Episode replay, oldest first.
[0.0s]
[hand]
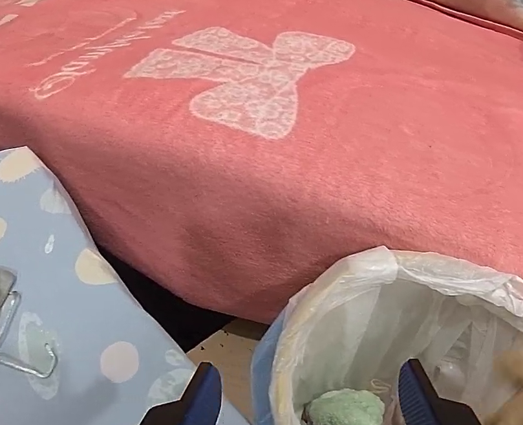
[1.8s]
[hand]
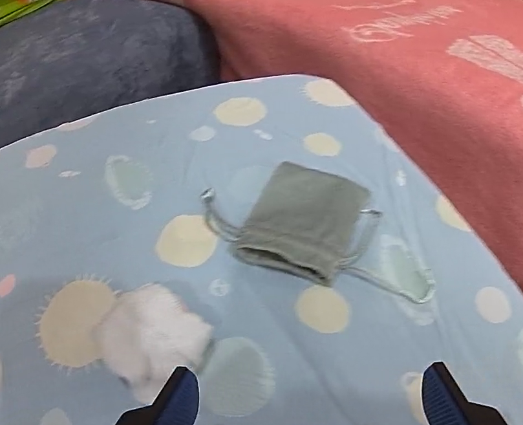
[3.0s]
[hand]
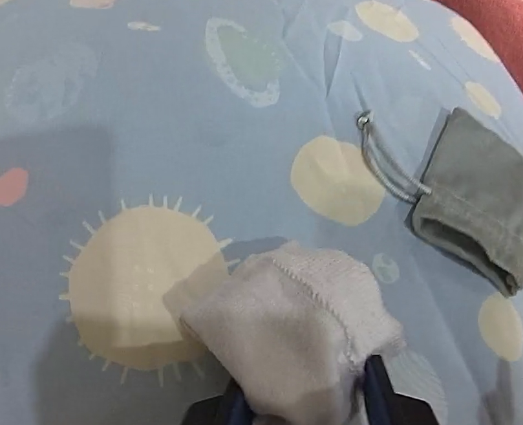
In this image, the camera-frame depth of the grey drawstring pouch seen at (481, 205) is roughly 17.4 cm.
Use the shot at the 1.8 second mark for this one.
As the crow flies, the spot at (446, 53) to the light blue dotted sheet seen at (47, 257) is 46.2 cm.
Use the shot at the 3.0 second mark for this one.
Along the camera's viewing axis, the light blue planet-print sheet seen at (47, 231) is 14.0 cm out.
